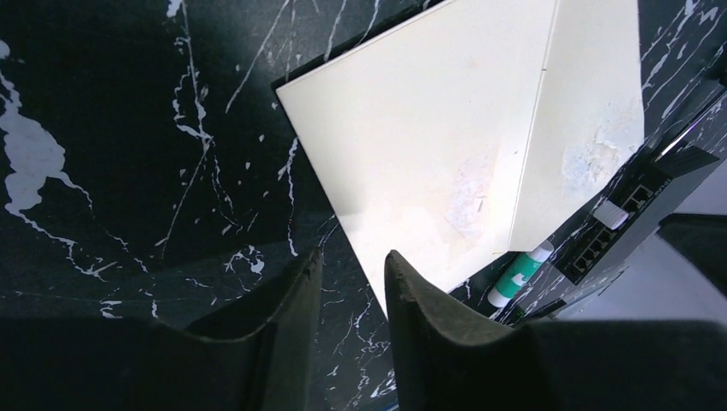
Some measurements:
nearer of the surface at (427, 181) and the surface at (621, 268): The surface at (427, 181)
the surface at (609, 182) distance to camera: 32 centimetres
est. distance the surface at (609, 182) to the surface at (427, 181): 24 centimetres
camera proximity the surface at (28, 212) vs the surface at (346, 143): The surface at (28, 212)
